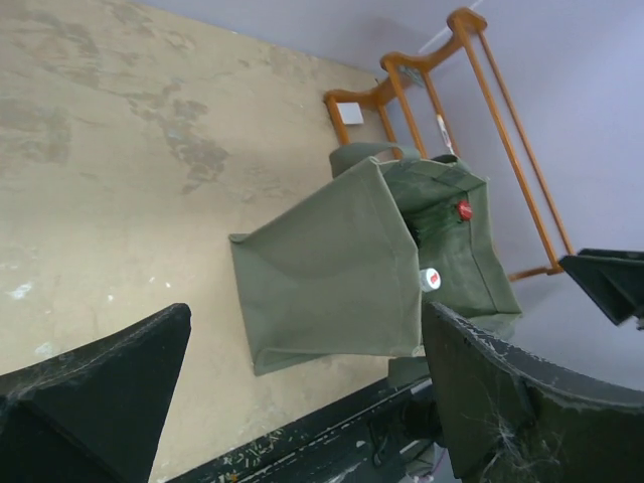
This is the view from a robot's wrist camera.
> In the camera frame (x right, y down, z forward), what are the coordinates of the bottle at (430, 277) if the origin is placed at the point where the gripper's fingertips meet? Use millimetres.
(147, 19, 381)
